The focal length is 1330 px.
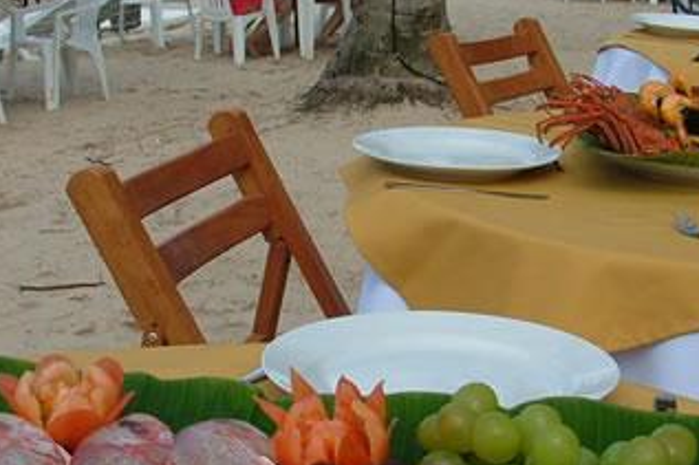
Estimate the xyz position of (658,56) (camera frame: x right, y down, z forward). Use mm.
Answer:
(918, -525, 3922)

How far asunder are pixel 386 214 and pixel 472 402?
43.1 inches

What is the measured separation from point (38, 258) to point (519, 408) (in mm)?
4250

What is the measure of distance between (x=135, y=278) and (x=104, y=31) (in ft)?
36.5

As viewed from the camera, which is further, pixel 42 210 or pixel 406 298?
pixel 42 210

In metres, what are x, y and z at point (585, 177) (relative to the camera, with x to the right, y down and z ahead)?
(0.42, -0.10, 2.37)

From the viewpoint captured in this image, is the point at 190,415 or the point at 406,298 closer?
the point at 190,415

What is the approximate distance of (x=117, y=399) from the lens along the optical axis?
44.6 inches

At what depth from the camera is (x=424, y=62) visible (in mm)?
8263

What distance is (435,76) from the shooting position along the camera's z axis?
816cm

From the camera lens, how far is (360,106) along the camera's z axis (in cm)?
799

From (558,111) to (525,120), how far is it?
296 millimetres

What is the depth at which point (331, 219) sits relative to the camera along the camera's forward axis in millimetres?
5649

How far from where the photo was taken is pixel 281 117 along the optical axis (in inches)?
317

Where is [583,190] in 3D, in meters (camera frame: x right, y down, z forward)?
(0.40, -0.07, 2.26)

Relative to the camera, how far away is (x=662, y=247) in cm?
185

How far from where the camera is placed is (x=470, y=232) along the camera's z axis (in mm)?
1987

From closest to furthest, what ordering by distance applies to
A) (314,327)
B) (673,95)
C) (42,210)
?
1. (314,327)
2. (673,95)
3. (42,210)

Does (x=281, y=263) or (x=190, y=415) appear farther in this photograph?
(x=281, y=263)

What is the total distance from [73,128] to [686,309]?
6.42 metres

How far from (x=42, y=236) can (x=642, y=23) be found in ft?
8.50

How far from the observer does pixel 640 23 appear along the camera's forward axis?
4.43 meters

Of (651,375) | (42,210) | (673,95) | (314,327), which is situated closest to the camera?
(314,327)
